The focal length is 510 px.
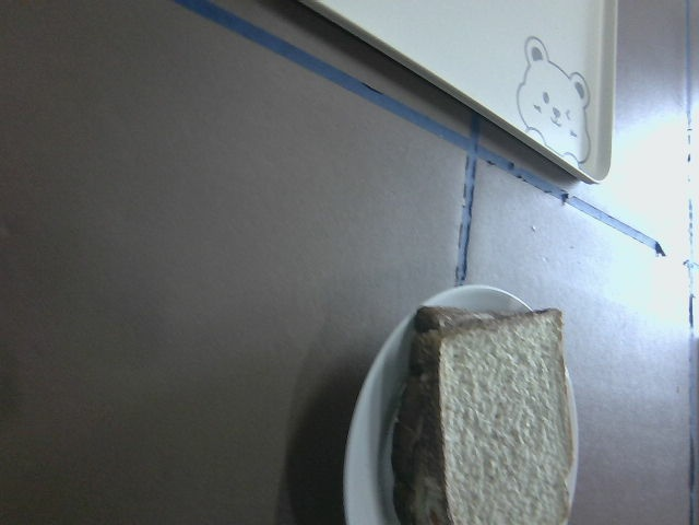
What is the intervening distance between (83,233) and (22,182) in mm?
28

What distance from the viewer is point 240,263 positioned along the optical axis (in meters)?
0.24

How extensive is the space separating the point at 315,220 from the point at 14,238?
0.14 metres

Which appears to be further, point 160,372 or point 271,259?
point 271,259

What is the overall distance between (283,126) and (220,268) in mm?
83

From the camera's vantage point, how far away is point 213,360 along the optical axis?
0.756 ft

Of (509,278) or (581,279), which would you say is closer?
(509,278)

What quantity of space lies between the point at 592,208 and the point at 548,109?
0.10 meters

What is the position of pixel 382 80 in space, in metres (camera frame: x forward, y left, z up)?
(0.314, -0.020, 0.114)

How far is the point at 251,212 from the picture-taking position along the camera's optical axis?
0.25 m

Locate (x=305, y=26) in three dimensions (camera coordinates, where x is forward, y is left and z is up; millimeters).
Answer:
(280, 25, 131)

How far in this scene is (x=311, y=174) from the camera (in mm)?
274

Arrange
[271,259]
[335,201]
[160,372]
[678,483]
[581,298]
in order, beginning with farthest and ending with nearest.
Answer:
[678,483] → [581,298] → [335,201] → [271,259] → [160,372]

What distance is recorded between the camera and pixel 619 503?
1.448 feet

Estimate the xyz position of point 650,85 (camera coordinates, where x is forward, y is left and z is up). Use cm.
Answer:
(57.1, -33.9, 20.3)

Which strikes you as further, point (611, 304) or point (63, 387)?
point (611, 304)

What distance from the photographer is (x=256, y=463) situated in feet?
0.78

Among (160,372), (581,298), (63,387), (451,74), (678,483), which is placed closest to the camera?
(63,387)

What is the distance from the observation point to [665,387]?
52.0 centimetres

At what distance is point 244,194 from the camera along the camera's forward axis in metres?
0.25

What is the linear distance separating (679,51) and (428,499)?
0.68 metres

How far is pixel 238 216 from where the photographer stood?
0.25 meters

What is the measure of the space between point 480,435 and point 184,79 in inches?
8.63
